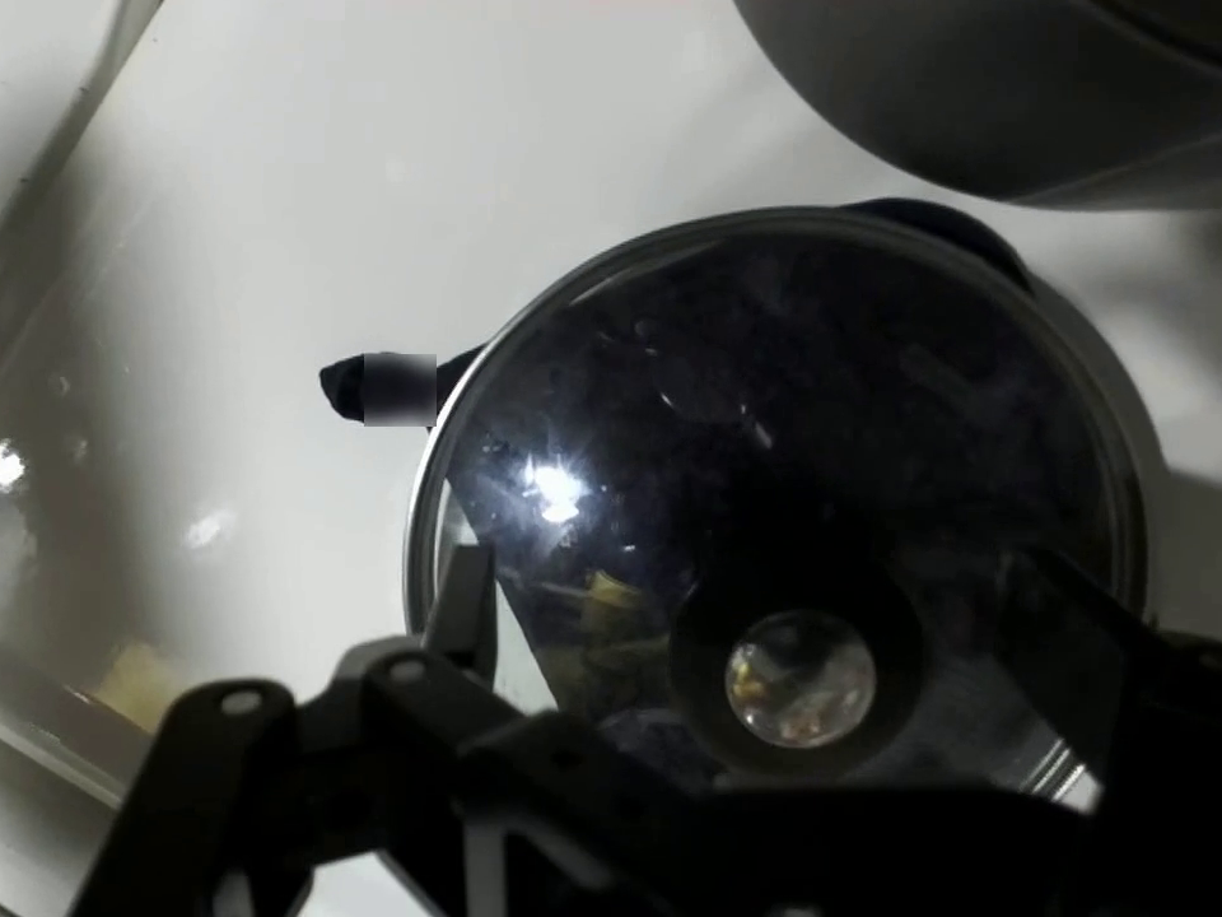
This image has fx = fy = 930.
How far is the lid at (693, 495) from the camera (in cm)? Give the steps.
True size ≈ 18.4 cm
Endpoints: (417, 491), (1138, 504)
Size in pixels = sqrt((1138 - 417)^2 + (504 - 491)^2) = 721 px
Depth = focal length * true size / size in pixels = 930 * 18.4 / 721 = 23.7 cm
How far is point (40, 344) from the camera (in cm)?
25.4
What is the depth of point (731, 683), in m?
0.20
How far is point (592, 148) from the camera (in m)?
0.24
